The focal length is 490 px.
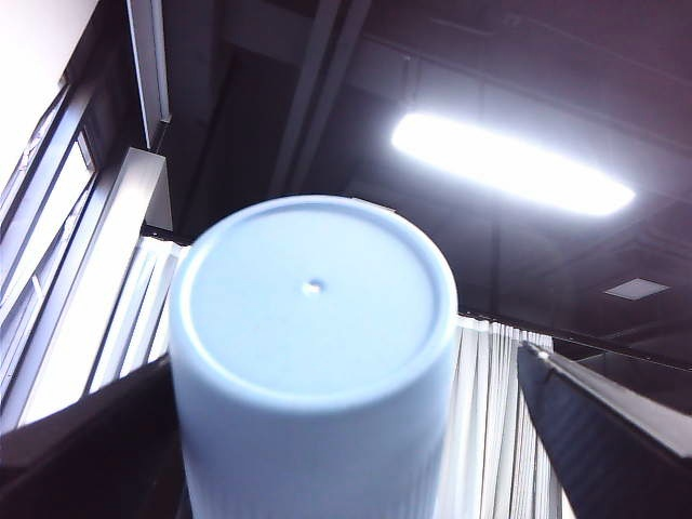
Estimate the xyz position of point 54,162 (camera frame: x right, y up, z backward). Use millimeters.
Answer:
(-1652, 539, -2720)

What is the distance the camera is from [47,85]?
1.721 meters

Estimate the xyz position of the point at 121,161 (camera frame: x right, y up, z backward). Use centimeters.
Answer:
(-173.8, 73.9, -368.8)

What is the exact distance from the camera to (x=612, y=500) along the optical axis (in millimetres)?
83

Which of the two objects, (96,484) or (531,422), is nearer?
(96,484)

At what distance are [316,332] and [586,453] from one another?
0.177ft

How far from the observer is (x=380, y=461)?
0.087 meters

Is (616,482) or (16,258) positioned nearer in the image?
(616,482)

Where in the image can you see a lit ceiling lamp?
(508,162)

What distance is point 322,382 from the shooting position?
0.082 meters

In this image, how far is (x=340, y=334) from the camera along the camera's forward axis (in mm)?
89

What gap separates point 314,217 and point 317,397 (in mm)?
41

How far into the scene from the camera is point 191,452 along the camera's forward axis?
95 millimetres

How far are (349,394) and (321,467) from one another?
15 millimetres

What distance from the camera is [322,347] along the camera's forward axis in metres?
0.087

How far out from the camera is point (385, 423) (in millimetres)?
84

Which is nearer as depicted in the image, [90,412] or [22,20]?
[90,412]

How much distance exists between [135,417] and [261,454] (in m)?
0.027
